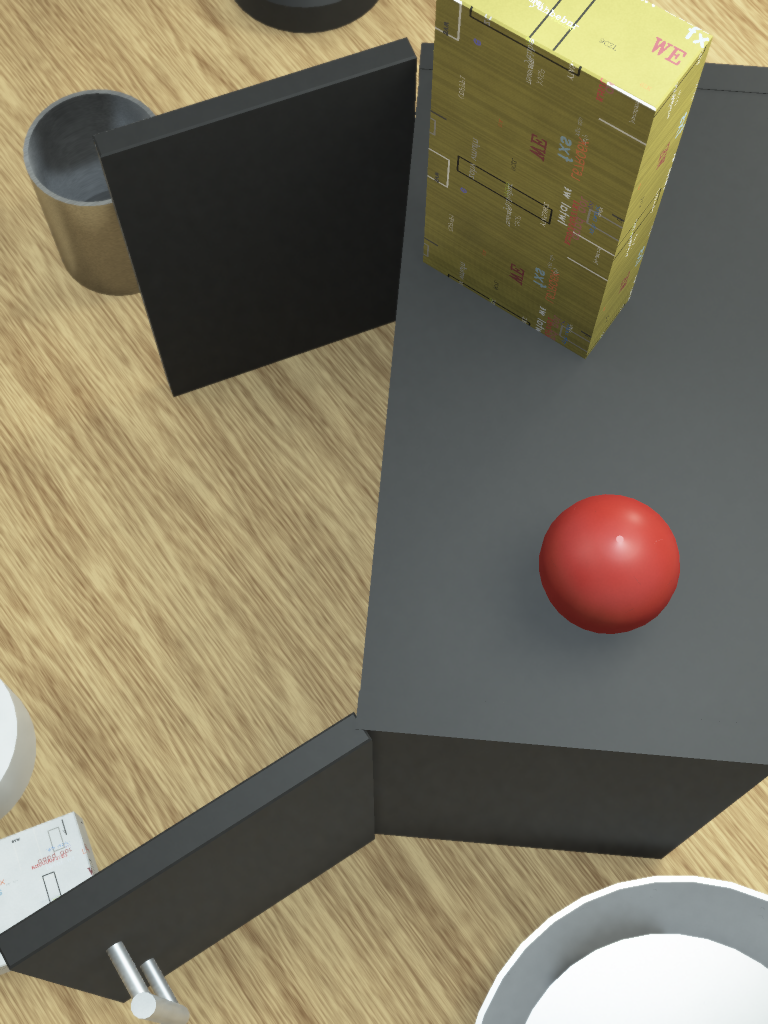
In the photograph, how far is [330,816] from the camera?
0.665m

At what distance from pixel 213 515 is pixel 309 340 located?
132 millimetres

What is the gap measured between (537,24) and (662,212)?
200 mm

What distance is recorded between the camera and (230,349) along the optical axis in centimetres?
89.2

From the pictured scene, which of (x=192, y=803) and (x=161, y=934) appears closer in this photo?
(x=161, y=934)

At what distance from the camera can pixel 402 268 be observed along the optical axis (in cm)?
65.6

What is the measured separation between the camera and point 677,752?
57.0cm

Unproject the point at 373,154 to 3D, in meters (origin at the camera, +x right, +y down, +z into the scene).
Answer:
(-0.006, -0.194, 0.762)

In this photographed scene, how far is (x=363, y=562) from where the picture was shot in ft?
2.886

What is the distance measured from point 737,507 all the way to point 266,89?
308 mm

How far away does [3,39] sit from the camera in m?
1.032

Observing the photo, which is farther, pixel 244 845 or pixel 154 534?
pixel 154 534

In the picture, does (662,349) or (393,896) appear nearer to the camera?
(662,349)

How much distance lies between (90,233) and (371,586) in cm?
39.5

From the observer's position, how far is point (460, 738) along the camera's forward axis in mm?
573

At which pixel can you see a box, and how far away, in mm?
[554,151], 526 mm

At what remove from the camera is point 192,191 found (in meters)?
0.731

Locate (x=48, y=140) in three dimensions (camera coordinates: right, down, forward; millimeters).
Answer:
(-215, -238, 897)
